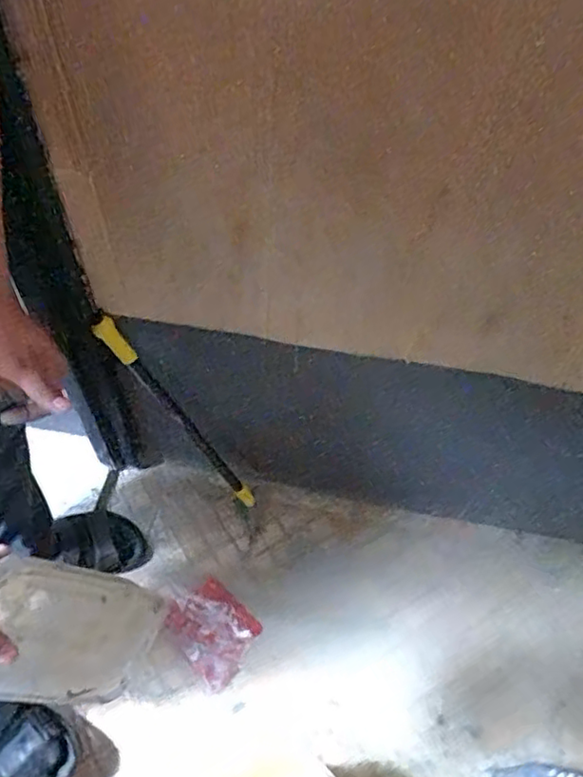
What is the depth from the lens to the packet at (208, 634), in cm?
112.7
